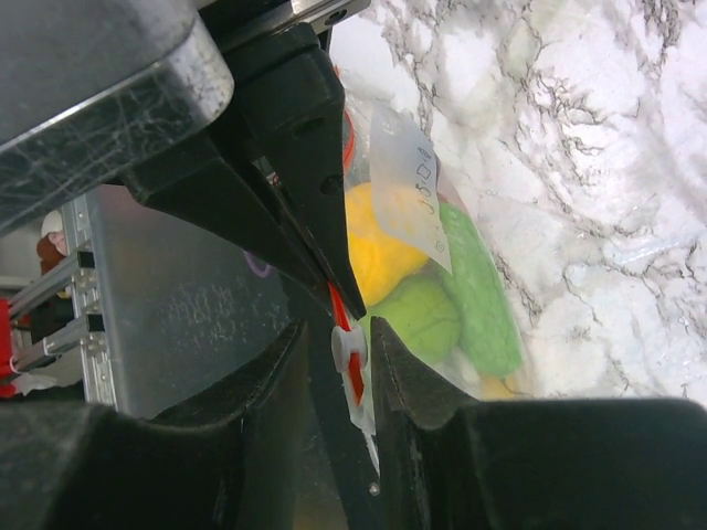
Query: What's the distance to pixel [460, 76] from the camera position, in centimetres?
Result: About 45.0 centimetres
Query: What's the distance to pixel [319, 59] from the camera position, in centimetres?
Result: About 10.2 centimetres
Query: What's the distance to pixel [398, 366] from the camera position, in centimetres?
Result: About 9.8 centimetres
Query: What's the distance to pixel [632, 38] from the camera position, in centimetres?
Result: About 37.4 centimetres
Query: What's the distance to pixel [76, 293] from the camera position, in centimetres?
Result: About 77.7 centimetres
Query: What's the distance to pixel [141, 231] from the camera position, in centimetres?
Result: About 69.7 centimetres
